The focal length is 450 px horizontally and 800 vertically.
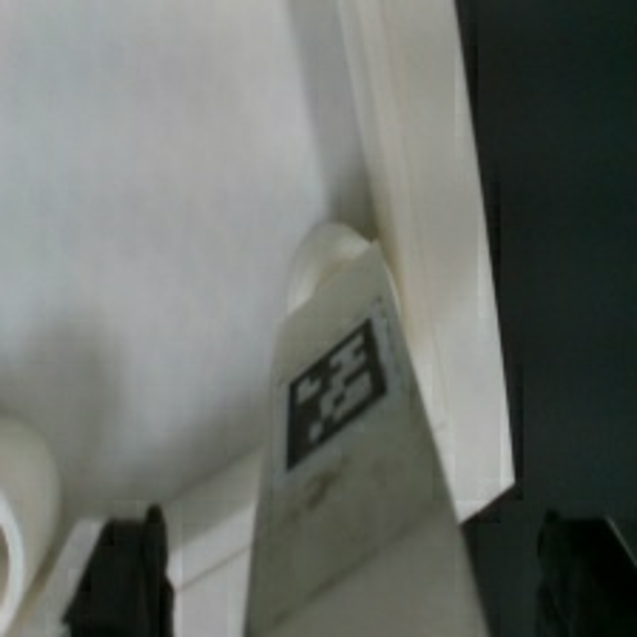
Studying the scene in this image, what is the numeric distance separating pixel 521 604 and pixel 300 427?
14.7 centimetres

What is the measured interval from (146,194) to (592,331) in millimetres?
168

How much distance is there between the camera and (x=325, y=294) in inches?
4.36

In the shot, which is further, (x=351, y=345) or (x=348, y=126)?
(x=348, y=126)

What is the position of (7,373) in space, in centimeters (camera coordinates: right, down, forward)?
(-10.1, 1.1, 14.4)

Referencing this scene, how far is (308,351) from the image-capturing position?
0.10 m

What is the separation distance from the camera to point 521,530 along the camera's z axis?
18.3 cm

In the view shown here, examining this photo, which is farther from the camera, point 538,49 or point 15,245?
point 538,49

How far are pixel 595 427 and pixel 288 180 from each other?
13.7 centimetres

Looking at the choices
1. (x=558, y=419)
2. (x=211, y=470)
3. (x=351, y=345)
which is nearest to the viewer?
(x=351, y=345)

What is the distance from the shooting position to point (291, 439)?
0.08 m

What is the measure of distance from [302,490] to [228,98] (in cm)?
9.5

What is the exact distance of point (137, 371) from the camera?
0.493ft

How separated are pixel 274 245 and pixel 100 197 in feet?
0.18

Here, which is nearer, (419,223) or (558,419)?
(419,223)

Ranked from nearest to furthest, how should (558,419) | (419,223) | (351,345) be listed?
(351,345), (419,223), (558,419)

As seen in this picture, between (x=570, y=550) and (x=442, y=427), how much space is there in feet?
0.22

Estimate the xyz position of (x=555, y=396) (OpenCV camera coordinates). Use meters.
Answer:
(0.092, 0.019, 0.178)

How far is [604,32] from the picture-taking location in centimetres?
16.4

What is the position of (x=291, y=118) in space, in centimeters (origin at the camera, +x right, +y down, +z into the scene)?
(-1.1, -3.7, 14.9)

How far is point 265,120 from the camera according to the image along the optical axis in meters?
0.15

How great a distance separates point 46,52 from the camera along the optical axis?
13.6 cm

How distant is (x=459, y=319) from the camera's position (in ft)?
0.45
